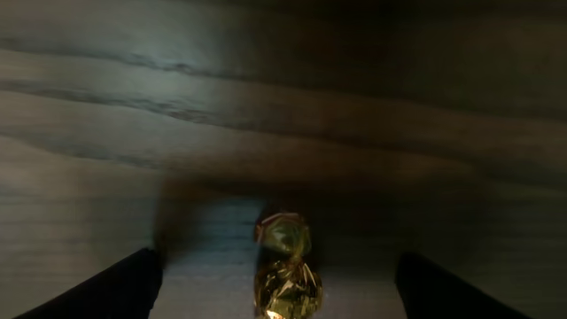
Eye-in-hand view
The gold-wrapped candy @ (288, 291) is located 1.4 centimetres from the end effector's fingertips.
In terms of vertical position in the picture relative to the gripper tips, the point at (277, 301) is further down.
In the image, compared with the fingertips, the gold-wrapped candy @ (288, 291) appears lower.
